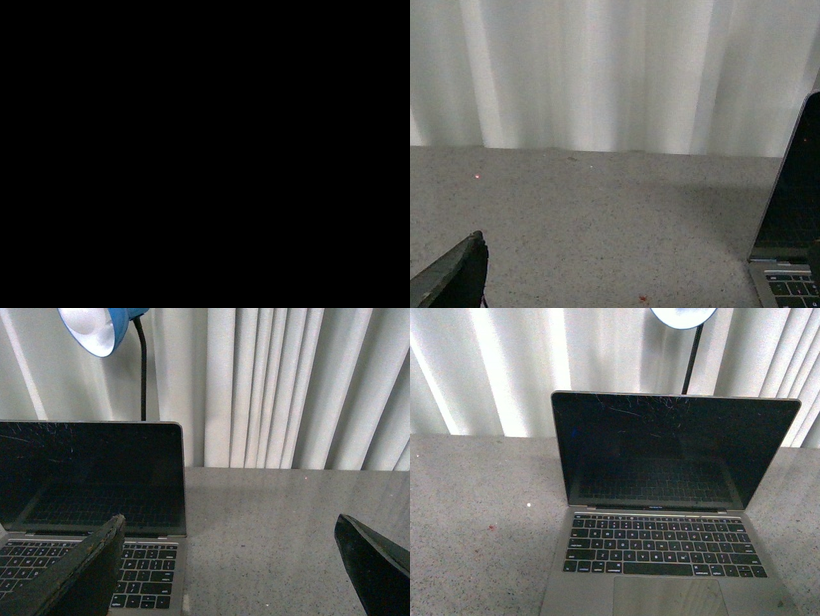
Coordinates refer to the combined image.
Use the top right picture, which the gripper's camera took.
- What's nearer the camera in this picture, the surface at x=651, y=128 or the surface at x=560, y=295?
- In the depth comparison of the surface at x=651, y=128 and the surface at x=560, y=295, the closer one is the surface at x=560, y=295.
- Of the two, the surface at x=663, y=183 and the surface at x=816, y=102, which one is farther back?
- From the camera's viewpoint, the farther of the surface at x=663, y=183 and the surface at x=816, y=102 is the surface at x=663, y=183.
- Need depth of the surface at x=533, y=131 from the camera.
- In this image, the depth of the surface at x=533, y=131 is roughly 0.64 meters.
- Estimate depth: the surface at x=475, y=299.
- The estimated depth of the surface at x=475, y=299 from the camera is 0.09 meters.
